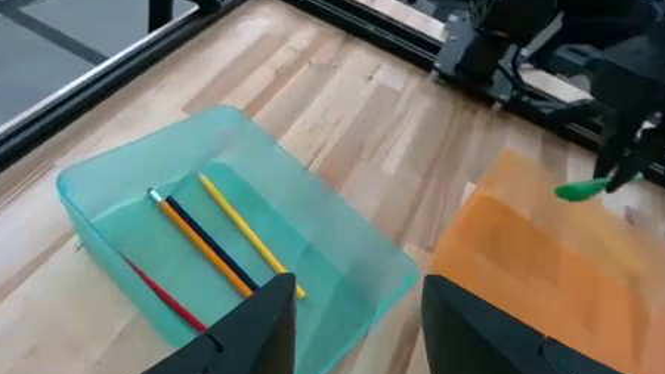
Prompt: Do you know how far the fingertips are from the yellow pencil @ (250, 234)? Tell me briefly.
Response: Looks like 36.2 cm.

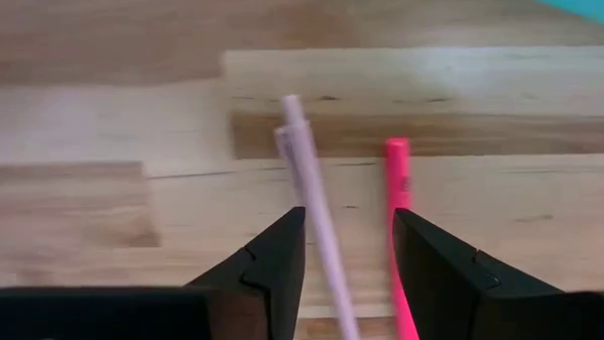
Prompt: Do you know how far the fingertips are from the pink highlighter @ (397, 148)? Tell me briefly.
Response: Looks like 4.4 cm.

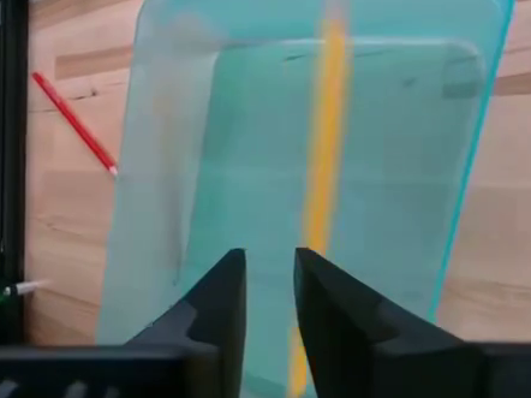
Prompt: Do you know how far the fingertips are from the red pencil @ (49, 89)? Tell me briefly.
Response: Looks like 37.7 cm.

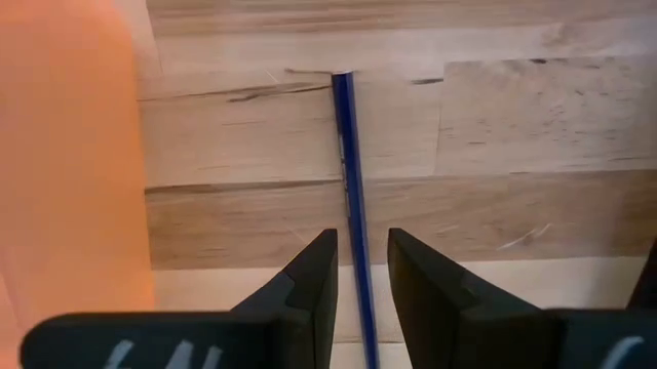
Prompt: Do you know how far the fingertips are from the dark blue stick @ (341, 78)? Tell me briefly.
Response: Looks like 5.9 cm.

